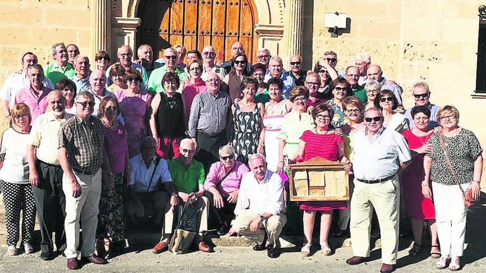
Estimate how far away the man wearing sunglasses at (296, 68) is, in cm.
778.5
